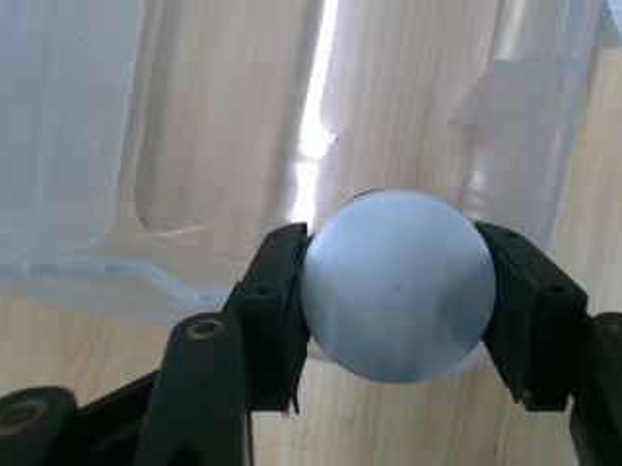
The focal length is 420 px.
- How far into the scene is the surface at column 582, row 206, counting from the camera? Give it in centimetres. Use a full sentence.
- Relative to the camera, the surface at column 582, row 206 sits at a depth of 20.4 centimeters.
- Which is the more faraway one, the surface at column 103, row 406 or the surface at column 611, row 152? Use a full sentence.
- When the surface at column 103, row 406 and the surface at column 611, row 152 are compared by camera distance, the farther is the surface at column 611, row 152.
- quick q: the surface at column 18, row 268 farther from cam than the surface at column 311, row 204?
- Nope.
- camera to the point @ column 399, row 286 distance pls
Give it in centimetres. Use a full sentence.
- The point @ column 399, row 286 has a depth from the camera of 8.4 centimeters.
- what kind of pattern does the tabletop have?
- light wood grain
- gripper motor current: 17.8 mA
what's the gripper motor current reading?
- 17.8 mA
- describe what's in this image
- A black gripper holds a pale grey-blue round object above a clear plastic container on a wooden surface.
